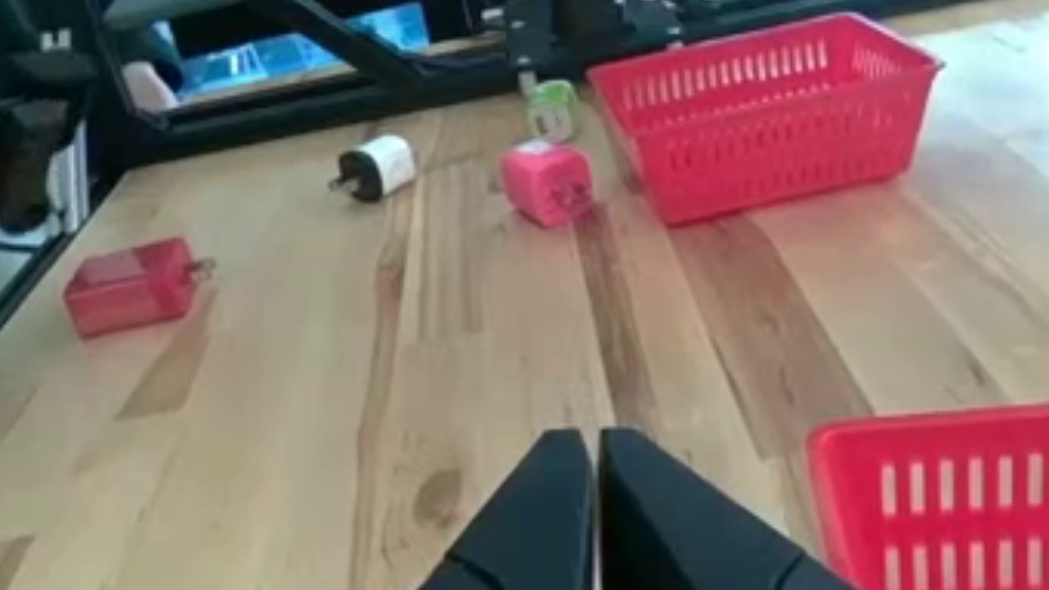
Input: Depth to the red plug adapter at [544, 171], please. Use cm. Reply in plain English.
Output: The range from the camera to the red plug adapter at [544, 171] is 50.9 centimetres.
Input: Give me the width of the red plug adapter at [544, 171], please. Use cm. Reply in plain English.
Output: The real width of the red plug adapter at [544, 171] is roughly 4.5 centimetres.
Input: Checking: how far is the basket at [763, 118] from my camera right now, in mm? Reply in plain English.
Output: The basket at [763, 118] has a depth from the camera of 466 millimetres.
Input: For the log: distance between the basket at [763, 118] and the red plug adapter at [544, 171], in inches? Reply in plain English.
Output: distance from the basket at [763, 118] to the red plug adapter at [544, 171] is roughly 4.4 inches
